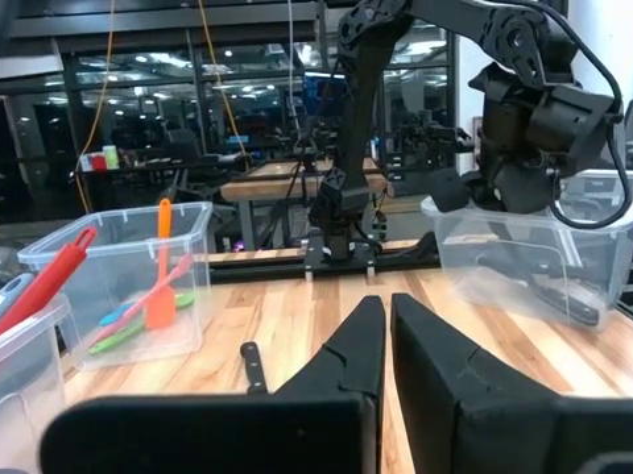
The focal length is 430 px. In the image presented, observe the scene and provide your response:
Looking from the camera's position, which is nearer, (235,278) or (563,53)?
(563,53)

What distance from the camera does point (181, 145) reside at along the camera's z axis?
3.89m

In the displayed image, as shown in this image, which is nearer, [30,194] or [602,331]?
[602,331]

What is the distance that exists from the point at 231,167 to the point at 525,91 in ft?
11.29

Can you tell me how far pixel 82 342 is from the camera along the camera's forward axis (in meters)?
0.51

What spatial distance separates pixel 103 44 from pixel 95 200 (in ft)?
5.12

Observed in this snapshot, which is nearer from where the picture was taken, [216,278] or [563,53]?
[563,53]

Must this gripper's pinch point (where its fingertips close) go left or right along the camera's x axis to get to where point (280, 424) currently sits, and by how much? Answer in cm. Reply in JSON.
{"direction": "left", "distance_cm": 2.2}

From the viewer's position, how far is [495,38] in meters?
0.45

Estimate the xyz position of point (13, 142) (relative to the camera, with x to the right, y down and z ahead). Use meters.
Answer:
(-2.979, -0.931, 4.450)

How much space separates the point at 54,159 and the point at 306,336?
4804 mm

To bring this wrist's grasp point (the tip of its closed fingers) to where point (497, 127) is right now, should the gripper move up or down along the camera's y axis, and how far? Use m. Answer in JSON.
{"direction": "up", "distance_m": 0.146}

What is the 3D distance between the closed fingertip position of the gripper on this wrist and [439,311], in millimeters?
497

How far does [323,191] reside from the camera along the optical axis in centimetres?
72.8

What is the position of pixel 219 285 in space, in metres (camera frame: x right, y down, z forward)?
(-0.168, 0.084, 0.762)

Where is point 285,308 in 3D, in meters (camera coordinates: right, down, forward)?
(-0.044, 0.106, 0.634)

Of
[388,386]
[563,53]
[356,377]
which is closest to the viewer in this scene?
[356,377]

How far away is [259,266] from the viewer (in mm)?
800

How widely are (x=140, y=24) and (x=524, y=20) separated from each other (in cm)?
450.4

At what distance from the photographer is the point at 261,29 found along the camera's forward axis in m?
4.08

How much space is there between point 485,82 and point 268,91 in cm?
393.8

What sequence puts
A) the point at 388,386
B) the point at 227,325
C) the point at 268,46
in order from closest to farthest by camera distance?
1. the point at 388,386
2. the point at 227,325
3. the point at 268,46

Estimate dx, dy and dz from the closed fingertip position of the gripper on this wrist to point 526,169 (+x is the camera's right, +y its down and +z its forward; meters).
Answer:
(0.222, -0.098, 0.362)

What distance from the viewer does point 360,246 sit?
77.4cm

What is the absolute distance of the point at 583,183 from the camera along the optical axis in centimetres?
58.3

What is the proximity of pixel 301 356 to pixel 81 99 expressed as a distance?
475.8cm

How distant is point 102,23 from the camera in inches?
166.51
